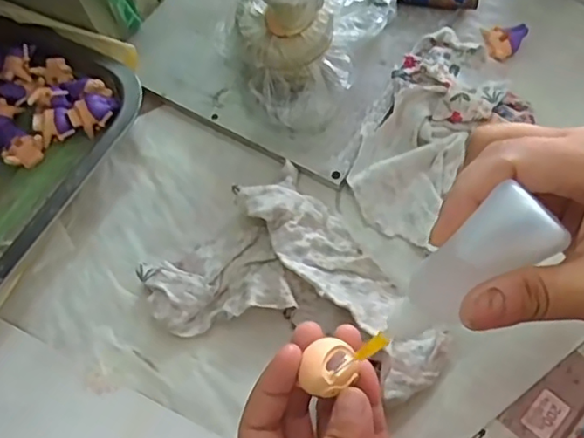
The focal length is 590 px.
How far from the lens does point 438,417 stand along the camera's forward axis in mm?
312

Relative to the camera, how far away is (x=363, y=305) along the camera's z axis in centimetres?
32.4

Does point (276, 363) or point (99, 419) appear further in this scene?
point (99, 419)

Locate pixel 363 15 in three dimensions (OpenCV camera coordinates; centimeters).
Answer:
(4.8, -13.7, 39.5)

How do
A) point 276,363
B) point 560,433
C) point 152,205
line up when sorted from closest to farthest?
point 276,363, point 560,433, point 152,205

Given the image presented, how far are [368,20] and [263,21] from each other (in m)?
0.073

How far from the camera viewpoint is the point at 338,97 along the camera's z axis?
39.2cm

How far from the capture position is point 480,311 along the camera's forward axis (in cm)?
22.0

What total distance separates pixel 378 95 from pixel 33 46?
0.806 feet

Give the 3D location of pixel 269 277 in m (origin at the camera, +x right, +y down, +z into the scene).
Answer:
(-0.013, 0.034, 0.348)

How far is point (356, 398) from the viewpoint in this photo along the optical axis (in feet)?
0.874

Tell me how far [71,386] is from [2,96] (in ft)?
0.680

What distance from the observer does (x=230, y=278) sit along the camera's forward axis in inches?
14.06

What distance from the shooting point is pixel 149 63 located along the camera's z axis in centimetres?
43.3

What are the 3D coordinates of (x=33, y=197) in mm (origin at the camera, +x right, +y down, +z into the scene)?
(-168, -14, 390)

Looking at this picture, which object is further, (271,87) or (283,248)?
(271,87)

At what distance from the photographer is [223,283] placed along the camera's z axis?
1.172ft

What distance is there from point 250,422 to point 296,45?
0.756 feet

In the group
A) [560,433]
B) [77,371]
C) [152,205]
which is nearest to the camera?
[560,433]

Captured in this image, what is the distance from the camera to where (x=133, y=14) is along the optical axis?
1.441 ft

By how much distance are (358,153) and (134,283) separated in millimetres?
163

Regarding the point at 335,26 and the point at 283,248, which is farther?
the point at 335,26

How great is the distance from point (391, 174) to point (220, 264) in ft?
0.394
